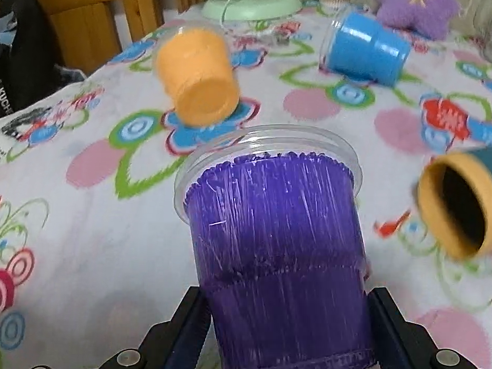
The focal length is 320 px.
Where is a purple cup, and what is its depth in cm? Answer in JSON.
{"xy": [280, 262], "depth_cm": 9.1}
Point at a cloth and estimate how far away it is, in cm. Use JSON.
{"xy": [122, 241], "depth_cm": 19.0}
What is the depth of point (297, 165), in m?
0.101
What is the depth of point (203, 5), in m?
0.502
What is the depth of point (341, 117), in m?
0.272
